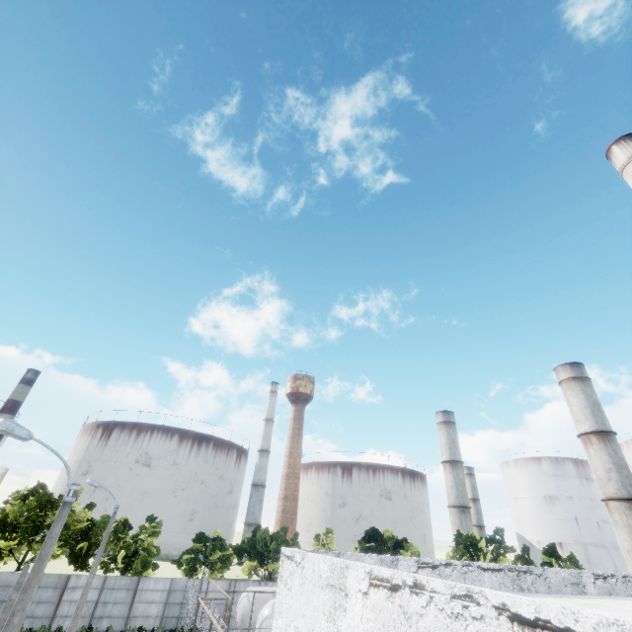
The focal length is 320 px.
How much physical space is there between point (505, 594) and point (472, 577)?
8.95 m

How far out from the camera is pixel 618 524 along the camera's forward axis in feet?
171

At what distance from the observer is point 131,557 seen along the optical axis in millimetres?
32938

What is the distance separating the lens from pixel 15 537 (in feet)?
97.9

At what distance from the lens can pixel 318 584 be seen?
20.1 ft

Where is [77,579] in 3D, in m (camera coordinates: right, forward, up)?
(-21.38, 28.33, -23.59)

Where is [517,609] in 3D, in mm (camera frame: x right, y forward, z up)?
(1893, 2963, -2755)

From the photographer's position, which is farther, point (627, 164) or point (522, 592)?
point (627, 164)

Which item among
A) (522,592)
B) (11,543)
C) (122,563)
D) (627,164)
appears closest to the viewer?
(522,592)

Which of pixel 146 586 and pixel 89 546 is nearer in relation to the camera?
pixel 146 586

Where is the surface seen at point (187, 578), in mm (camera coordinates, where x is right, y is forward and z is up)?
(-14133, 34656, -28754)

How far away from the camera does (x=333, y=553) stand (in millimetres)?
8422

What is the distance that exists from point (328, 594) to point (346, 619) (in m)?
0.70

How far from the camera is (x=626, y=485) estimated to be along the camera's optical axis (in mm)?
53375

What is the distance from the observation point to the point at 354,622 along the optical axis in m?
4.91

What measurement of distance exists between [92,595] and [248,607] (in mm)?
14507

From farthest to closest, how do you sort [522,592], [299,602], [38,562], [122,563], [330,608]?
[122,563] > [522,592] > [38,562] > [299,602] > [330,608]

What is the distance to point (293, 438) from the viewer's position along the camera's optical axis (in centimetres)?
7562

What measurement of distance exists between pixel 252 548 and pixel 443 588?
43.4 meters

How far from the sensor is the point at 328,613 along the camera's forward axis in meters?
5.57

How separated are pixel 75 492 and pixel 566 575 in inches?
638

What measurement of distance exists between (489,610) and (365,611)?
2.37 meters

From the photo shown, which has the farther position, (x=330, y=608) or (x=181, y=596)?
(x=181, y=596)
